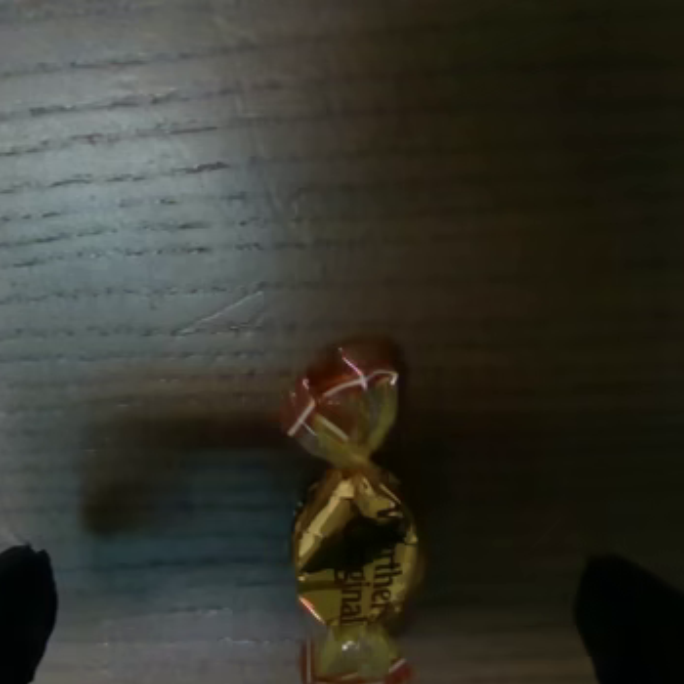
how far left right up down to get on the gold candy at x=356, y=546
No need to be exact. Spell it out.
Right by five millimetres / up by five millimetres
